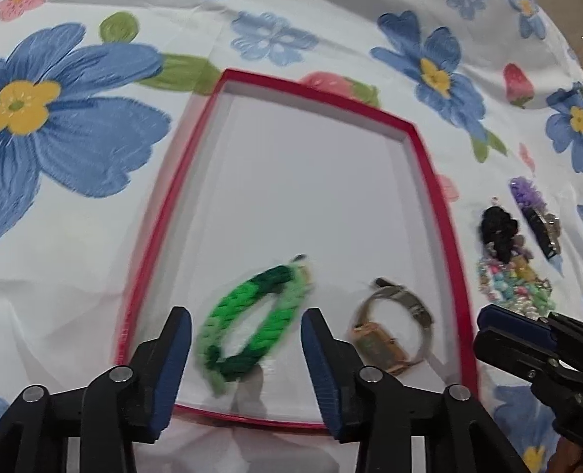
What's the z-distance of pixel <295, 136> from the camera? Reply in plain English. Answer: I'd say 27.5 cm.
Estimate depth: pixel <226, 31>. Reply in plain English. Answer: Pixel <226, 31> sits about 32.0 cm away.
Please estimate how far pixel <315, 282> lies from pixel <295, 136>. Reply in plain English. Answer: They're about 14.3 cm apart.
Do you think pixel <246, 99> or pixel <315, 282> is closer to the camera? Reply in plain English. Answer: Pixel <315, 282> sits closer.
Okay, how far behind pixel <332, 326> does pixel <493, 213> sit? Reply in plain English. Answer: Around 11.7 cm, I think.
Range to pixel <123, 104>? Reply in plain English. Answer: That's 21.1 cm.
